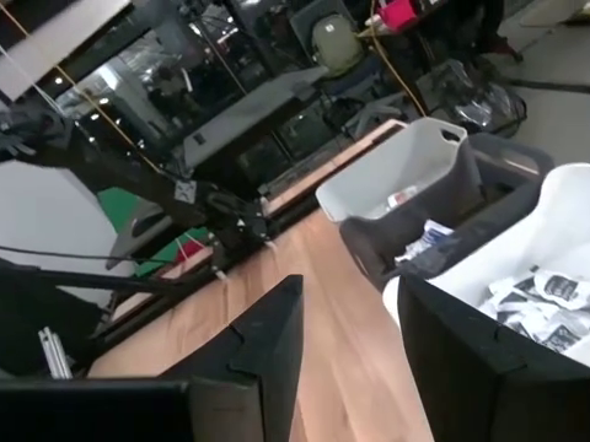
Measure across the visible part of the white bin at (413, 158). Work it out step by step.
Real size ≈ 7.7 cm
Edge pixels: (378, 146), (406, 188)
Size in pixels = √((406 - 378)² + (188 - 146)²) = 50 px
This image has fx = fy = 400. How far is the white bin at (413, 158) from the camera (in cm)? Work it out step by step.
Distance from the camera = focal length × real size / size in pixels = 400 × 7.7 / 50 = 61.6 cm
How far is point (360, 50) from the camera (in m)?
3.23
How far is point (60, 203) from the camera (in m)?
3.16
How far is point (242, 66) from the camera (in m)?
3.38
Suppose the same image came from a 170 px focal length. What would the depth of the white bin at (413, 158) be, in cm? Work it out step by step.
Distance from the camera = focal length × real size / size in pixels = 170 × 7.7 / 50 = 26.2 cm
